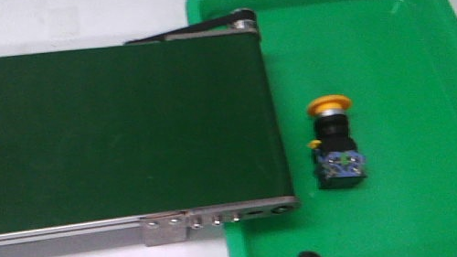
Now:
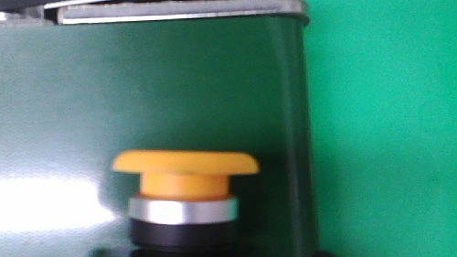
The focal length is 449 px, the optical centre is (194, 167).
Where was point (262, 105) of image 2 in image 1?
[243, 60]
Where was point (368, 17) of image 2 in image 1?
[294, 52]
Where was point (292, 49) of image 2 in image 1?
[252, 41]
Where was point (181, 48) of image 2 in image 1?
[208, 43]
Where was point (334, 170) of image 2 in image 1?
[288, 119]
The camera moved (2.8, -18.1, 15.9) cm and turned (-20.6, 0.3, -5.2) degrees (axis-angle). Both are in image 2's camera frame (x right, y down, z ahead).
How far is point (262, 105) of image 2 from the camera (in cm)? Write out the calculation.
In image 1: (243, 60)
Lens distortion: small
Corrected for the turn = (243, 60) rotated by (20.6, -0.3, 5.2) degrees = (268, -129)
Disparity in y = -129 - 105 = -234 px
Pixels from centre = -129 - 167 = -296 px
Depth = (focal length * move down - pixels from centre * move ahead) / disparity = (449 * (-18.1) - (-296) * 15.9) / (-234) = (-8126.9 - (-4706.4)) / (-234) = -3420.5 / (-234) = 14.6 cm
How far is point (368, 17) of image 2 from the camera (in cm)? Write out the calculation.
In image 1: (294, 52)
Lens distortion: small
Corrected for the turn = (294, 52) rotated by (20.6, -0.3, 5.2) degrees = (329, -134)
Disparity in y = -134 - 17 = -151 px
Pixels from centre = -134 - 167 = -301 px
Depth = (focal length * move down - pixels from centre * move ahead) / disparity = (449 * (-18.1) - (-301) * 15.9) / (-151) = (-8126.9 - (-4785.9)) / (-151) = -3341 / (-151) = 22.1 cm
